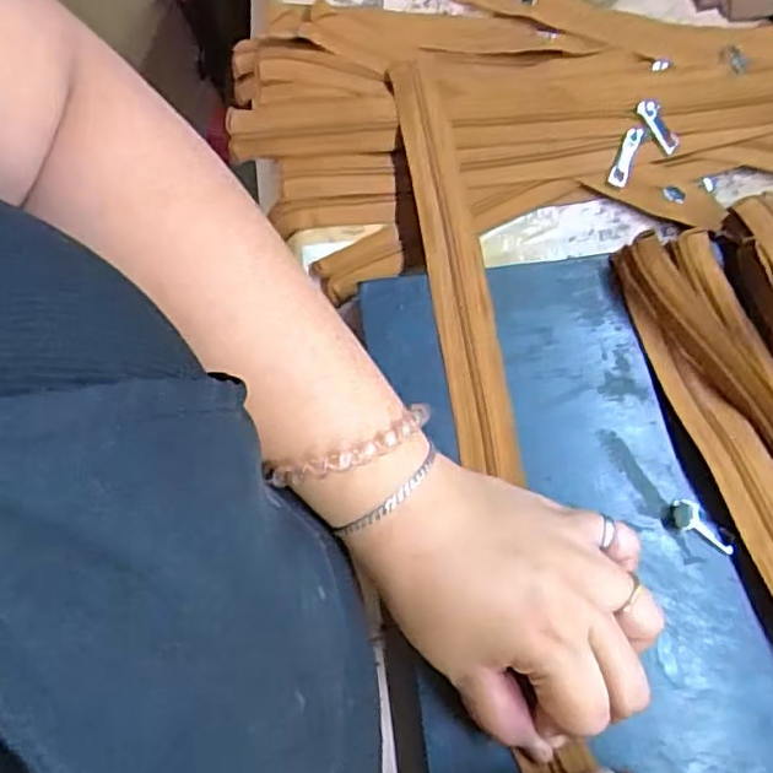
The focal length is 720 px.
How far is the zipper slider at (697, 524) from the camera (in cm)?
34.6
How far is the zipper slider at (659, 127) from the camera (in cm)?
42.4
